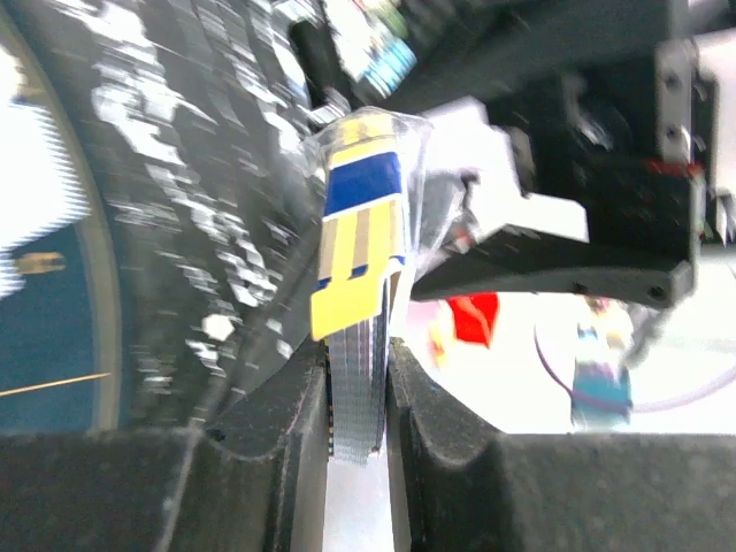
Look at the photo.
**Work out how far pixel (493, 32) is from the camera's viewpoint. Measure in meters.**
0.197

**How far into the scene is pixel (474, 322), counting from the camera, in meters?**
1.057

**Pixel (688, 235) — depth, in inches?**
8.1

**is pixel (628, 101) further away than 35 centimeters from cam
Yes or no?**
No

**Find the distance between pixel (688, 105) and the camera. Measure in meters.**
0.185

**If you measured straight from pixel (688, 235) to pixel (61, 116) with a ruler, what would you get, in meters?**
0.319

